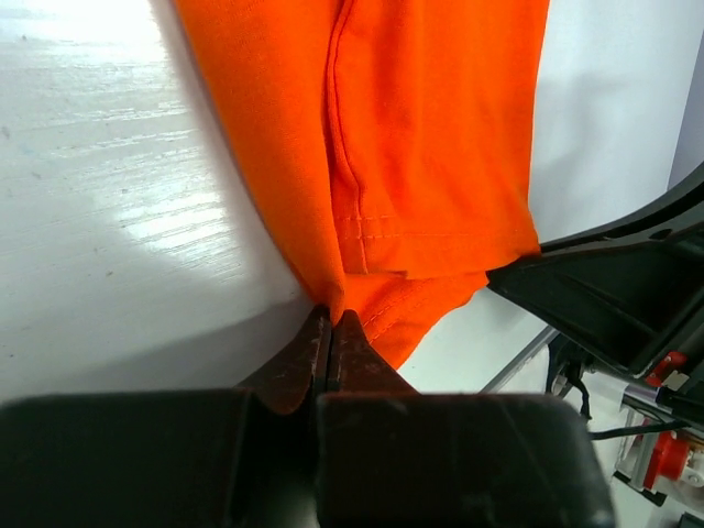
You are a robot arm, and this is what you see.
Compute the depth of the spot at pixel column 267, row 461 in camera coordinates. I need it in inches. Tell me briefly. The spot at pixel column 267, row 461 appears at a camera distance of 2in.
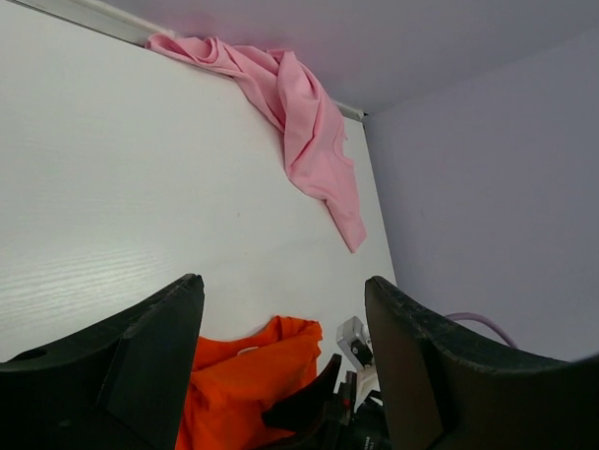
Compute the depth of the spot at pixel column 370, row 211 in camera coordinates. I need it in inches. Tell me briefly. The spot at pixel column 370, row 211 appears at a camera distance of 32in.
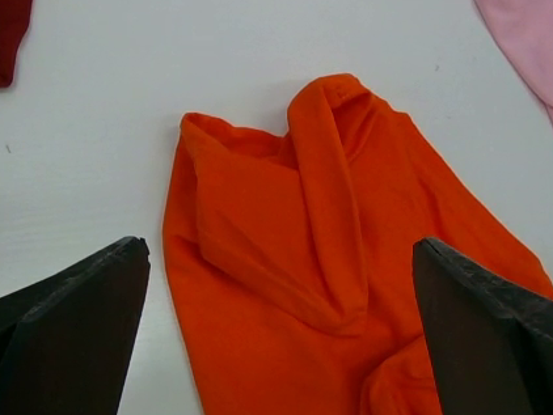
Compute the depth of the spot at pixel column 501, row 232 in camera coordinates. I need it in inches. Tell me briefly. The spot at pixel column 501, row 232 appears at a camera distance of 17in.
